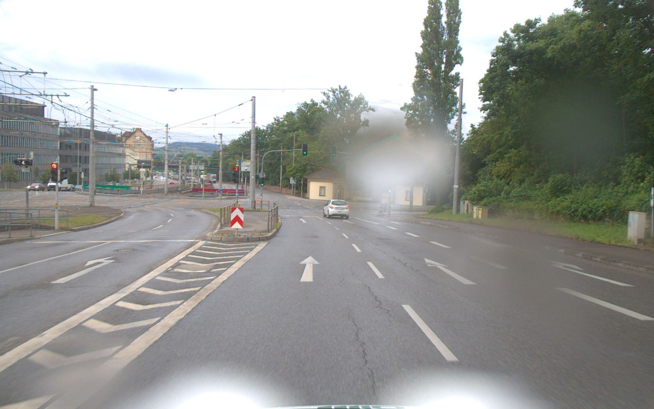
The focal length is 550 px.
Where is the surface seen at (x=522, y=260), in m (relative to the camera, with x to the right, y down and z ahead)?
(5.35, 1.58, 15.46)

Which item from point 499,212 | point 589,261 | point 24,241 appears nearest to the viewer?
point 589,261

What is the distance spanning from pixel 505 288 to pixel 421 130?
4622 cm

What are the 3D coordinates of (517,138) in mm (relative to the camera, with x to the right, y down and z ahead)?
(13892, -4498, 41293)

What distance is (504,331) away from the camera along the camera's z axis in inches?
265

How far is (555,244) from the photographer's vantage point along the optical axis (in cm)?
1920

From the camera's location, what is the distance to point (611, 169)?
86.1 ft

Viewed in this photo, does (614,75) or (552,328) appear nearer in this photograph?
(552,328)

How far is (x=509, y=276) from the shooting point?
39.0 feet

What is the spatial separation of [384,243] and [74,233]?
1402 centimetres

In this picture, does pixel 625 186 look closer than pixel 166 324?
No

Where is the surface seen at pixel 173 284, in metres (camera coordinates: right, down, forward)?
(-2.96, 1.48, 10.27)

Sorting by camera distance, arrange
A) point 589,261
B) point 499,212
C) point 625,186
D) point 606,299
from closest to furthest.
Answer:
1. point 606,299
2. point 589,261
3. point 625,186
4. point 499,212

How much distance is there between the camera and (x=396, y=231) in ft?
94.0

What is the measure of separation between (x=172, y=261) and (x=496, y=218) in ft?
85.4

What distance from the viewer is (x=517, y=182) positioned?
42.3 meters

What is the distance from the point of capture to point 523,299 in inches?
353

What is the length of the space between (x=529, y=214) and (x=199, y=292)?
26.6 metres

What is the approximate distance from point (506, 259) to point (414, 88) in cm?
4247

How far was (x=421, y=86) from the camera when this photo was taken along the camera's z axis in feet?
186

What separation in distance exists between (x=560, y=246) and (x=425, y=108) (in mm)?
38241

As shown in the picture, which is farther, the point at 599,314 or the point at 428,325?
the point at 599,314

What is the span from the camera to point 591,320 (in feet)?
24.6
